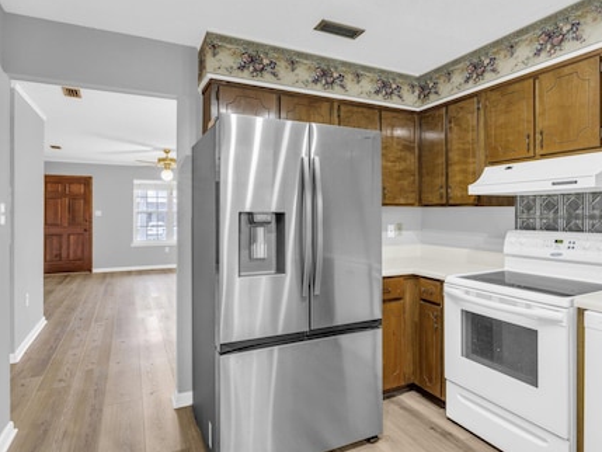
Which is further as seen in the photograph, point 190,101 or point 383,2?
point 190,101

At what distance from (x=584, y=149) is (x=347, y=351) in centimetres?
178

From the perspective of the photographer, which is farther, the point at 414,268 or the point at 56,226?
the point at 56,226

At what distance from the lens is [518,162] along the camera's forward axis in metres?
2.53

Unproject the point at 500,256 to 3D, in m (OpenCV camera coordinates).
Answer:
(1.52, 0.23, 2.94)

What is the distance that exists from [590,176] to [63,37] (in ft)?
10.6

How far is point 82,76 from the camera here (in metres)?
2.67

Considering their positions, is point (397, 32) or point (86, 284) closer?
point (397, 32)

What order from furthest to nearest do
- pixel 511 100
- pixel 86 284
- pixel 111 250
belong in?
pixel 111 250 → pixel 86 284 → pixel 511 100

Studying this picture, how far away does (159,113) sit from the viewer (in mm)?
4815

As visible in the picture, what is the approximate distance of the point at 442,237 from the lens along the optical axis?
3490mm

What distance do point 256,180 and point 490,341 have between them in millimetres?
1633

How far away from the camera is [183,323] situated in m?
2.93

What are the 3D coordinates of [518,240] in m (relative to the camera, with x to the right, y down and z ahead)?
(1.51, 0.10, 2.67)

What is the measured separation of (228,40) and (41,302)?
410 centimetres

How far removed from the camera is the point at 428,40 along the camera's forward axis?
2711mm

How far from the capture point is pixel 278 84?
286 cm

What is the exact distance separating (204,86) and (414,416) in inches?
105

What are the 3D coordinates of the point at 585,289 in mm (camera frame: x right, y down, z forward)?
(1535, 343, 2051)

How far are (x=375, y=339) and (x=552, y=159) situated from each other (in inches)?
60.0

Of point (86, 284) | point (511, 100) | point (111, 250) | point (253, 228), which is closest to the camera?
point (253, 228)

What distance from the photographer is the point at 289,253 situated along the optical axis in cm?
215

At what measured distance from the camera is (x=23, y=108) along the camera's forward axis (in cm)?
414
